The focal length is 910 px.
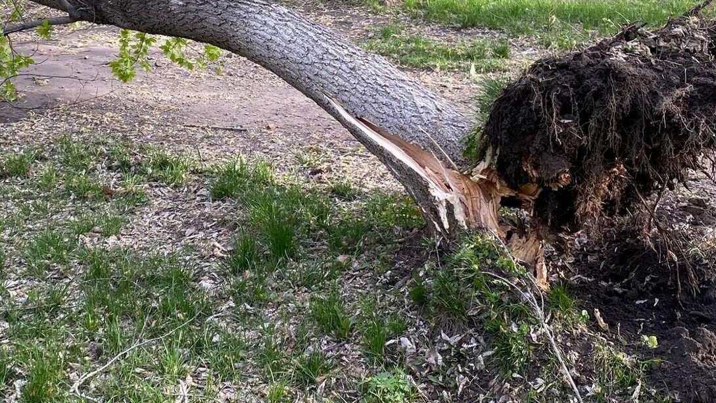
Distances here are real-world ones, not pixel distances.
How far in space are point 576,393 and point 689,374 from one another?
47 centimetres

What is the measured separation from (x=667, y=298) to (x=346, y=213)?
66.9 inches

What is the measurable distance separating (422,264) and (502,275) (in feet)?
1.93

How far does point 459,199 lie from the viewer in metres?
4.06

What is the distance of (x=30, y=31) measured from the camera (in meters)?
9.15

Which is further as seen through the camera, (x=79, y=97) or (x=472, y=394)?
(x=79, y=97)

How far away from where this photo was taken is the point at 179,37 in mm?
5913

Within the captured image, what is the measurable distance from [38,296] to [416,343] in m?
1.79

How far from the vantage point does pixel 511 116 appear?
386 cm

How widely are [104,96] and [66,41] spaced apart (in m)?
1.95

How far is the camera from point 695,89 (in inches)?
147

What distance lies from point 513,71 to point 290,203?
3239 millimetres

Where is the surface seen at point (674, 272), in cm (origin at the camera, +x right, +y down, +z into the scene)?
(140, 31, 413)

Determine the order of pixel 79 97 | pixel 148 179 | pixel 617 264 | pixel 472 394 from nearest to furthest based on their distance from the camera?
pixel 472 394 < pixel 617 264 < pixel 148 179 < pixel 79 97

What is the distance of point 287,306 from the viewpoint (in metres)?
4.17

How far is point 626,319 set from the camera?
3.94 meters

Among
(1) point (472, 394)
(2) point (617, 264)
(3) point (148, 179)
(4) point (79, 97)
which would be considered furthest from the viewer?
(4) point (79, 97)

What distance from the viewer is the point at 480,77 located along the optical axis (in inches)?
295

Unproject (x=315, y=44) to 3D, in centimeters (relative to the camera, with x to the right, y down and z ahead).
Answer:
(-25, -90, 520)

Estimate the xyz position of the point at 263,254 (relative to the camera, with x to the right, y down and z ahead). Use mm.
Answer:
(-474, 262, 4543)

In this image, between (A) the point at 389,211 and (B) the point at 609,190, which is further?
(A) the point at 389,211

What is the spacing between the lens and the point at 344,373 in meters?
3.70

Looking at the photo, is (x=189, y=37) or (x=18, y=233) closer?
(x=18, y=233)
